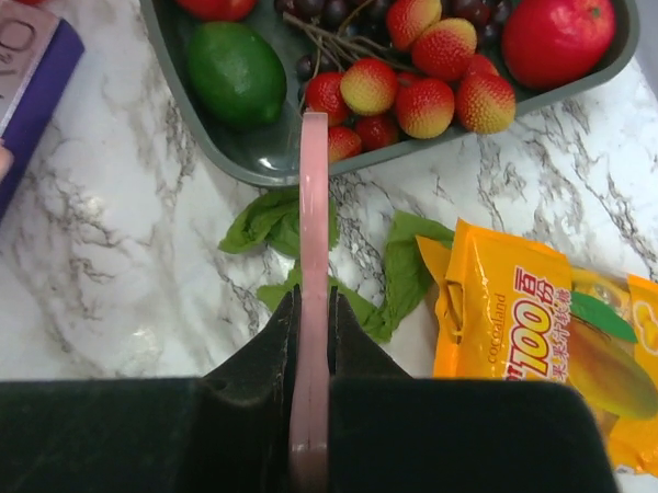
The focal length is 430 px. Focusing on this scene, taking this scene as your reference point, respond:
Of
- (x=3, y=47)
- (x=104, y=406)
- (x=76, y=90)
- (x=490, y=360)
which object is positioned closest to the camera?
(x=104, y=406)

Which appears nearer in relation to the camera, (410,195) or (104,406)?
(104,406)

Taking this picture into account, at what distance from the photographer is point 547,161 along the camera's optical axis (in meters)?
0.366

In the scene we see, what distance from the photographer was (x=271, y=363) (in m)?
0.085

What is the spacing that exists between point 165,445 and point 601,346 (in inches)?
12.02

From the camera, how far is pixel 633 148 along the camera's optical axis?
1.224 feet

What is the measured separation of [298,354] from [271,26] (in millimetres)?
341

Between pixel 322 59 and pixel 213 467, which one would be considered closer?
pixel 213 467

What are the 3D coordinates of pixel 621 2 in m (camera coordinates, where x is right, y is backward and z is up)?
(0.225, -0.324, 0.188)

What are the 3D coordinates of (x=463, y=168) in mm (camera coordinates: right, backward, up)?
(113, -360, 66)

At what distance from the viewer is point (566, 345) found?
0.866 feet

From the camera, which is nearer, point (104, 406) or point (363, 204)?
point (104, 406)

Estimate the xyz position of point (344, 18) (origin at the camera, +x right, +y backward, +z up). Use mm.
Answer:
(12, -312, 167)

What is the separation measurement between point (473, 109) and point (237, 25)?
6.93 inches

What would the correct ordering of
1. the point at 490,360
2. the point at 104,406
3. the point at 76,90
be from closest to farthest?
the point at 104,406 < the point at 490,360 < the point at 76,90

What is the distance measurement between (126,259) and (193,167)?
8.8 centimetres

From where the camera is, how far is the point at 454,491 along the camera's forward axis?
0.028 meters

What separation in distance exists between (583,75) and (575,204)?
0.103 meters

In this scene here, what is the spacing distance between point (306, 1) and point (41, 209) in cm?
25.5

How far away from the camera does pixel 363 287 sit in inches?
13.27

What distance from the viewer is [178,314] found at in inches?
12.80

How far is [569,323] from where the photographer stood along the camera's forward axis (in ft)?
0.882

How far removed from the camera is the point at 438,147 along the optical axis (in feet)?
1.184
